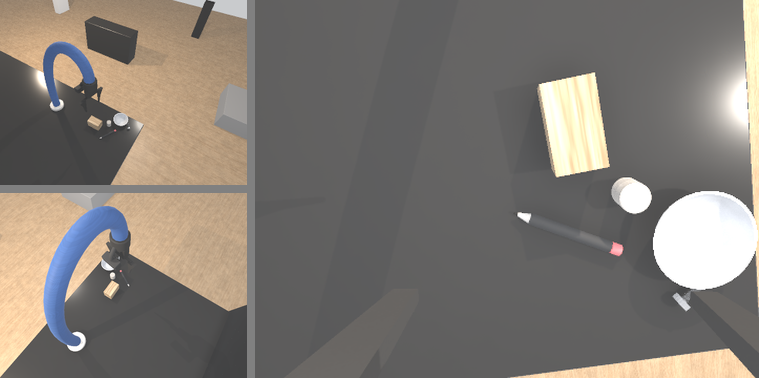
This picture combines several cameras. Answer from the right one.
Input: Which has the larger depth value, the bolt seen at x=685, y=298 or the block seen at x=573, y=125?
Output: bolt
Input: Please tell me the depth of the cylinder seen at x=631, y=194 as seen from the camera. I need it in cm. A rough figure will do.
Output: 34
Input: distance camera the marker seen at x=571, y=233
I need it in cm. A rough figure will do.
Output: 37
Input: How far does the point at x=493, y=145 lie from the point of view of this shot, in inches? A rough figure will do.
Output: 15
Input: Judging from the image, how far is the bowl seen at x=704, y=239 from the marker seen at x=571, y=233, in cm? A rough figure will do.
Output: 14
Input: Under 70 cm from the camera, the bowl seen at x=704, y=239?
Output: yes
